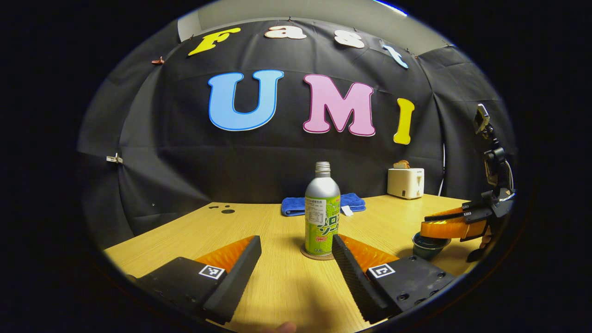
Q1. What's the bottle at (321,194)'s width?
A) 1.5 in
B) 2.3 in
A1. B

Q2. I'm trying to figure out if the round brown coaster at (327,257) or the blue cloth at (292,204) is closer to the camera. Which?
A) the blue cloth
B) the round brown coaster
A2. B

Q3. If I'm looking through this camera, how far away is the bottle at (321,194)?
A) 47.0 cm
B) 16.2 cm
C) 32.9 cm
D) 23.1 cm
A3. D

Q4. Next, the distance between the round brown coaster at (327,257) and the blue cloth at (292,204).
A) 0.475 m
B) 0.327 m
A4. B

